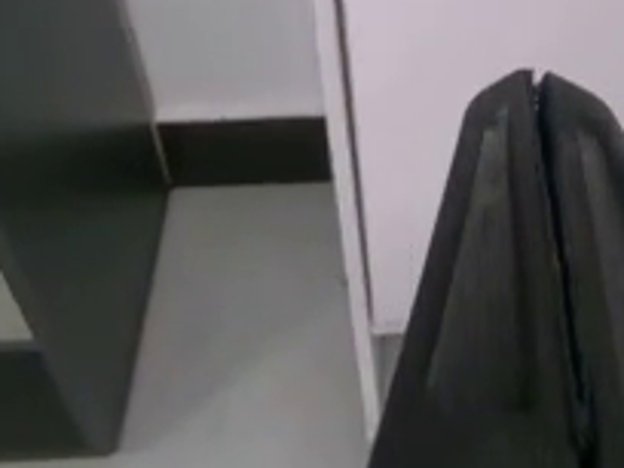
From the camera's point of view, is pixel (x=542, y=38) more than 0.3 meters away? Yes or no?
Yes.

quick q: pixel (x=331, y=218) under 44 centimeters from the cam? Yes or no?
No.

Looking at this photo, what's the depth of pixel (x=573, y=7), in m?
0.424 meters.

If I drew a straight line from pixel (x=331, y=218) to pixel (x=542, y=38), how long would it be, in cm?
44.2 centimeters.

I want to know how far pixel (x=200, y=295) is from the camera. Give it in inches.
32.5 inches.

